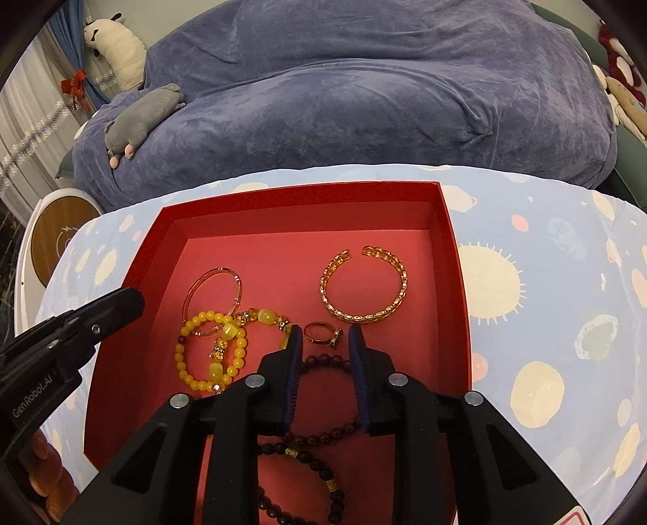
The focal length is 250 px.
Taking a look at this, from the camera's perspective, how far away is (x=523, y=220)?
0.562 feet

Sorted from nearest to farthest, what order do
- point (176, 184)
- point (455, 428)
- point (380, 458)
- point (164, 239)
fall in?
point (455, 428), point (380, 458), point (164, 239), point (176, 184)

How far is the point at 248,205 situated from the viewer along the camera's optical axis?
189 millimetres

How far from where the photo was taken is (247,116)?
583 millimetres

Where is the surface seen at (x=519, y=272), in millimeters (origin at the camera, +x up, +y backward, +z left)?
(0, -150, -149)

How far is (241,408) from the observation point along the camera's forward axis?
0.063m

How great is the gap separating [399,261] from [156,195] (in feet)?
3.168

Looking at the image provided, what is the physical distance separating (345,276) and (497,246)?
0.413 ft

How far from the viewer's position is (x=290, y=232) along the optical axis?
0.210 meters

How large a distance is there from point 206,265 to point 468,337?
21.1 cm

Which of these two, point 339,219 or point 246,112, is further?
point 246,112

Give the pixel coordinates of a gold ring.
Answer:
(322, 333)

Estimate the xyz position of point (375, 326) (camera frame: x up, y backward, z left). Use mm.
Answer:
(-35, -155, -32)

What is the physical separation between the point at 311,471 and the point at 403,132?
0.675m

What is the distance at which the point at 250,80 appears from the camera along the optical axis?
790 millimetres

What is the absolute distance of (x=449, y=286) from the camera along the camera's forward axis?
125mm

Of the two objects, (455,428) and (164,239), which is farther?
(164,239)

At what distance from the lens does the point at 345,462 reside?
0.369 ft
